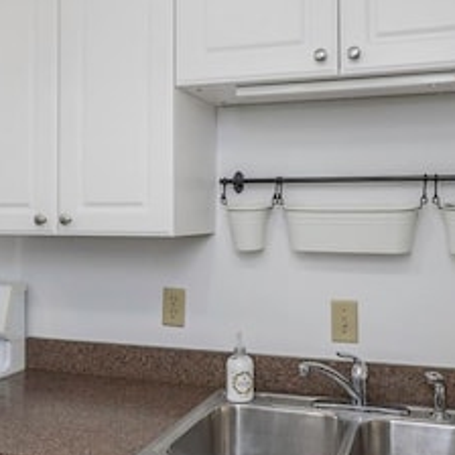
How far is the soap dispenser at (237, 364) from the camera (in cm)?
171.1
